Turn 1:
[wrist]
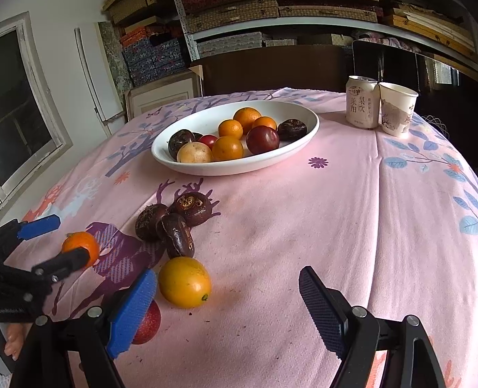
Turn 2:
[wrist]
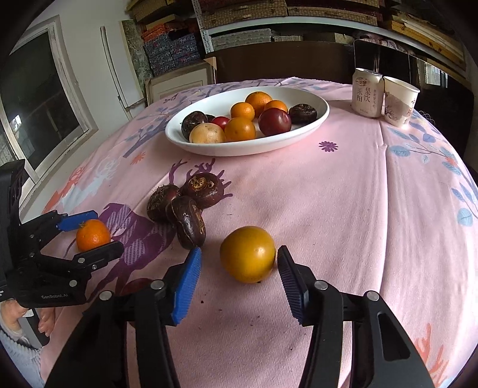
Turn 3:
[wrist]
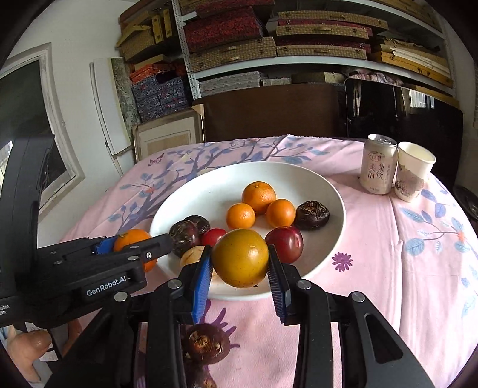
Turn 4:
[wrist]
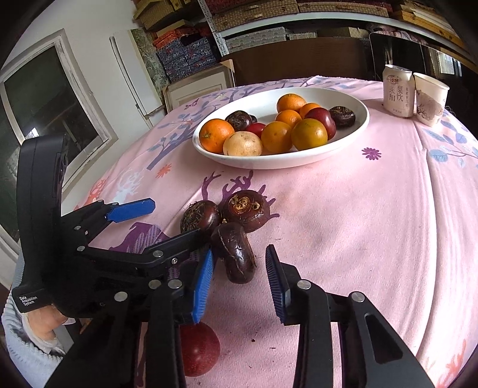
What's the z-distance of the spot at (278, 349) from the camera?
8.7 centimetres.
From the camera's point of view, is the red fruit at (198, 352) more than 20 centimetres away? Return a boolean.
False
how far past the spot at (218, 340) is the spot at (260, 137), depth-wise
11.6 centimetres.
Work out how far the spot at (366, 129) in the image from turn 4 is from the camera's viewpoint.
20.1 centimetres.
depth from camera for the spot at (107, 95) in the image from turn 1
119.3 centimetres.
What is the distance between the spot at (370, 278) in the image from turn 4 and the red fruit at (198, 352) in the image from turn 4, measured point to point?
11.8 centimetres.
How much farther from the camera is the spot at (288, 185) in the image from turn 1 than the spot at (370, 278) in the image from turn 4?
12.9 centimetres.
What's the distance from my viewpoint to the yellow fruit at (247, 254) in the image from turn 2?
10.0 centimetres.
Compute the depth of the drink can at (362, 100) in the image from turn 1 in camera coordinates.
28.3 centimetres.
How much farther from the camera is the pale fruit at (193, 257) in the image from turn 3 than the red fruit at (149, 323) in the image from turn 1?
6.0 centimetres.
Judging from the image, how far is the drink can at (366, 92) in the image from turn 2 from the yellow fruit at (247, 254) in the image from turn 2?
33.3 centimetres.
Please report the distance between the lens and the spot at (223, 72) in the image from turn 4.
96.0 centimetres.
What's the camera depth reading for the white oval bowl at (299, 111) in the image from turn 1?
32.9 centimetres.
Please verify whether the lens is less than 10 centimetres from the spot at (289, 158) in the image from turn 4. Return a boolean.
False
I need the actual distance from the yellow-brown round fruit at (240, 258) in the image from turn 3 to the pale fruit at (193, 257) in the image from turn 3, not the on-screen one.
8.5 centimetres.
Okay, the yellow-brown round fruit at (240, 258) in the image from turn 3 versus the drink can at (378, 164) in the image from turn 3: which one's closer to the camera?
The yellow-brown round fruit.
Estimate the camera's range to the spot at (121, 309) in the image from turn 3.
5.4 centimetres.
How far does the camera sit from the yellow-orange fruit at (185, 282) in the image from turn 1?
12.2 centimetres.
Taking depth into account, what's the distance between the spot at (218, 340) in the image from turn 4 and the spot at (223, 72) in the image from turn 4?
127.6 centimetres.
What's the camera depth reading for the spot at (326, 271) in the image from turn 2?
11.4 centimetres.
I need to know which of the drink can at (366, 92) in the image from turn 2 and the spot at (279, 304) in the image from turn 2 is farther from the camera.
The drink can at (366, 92) in the image from turn 2.
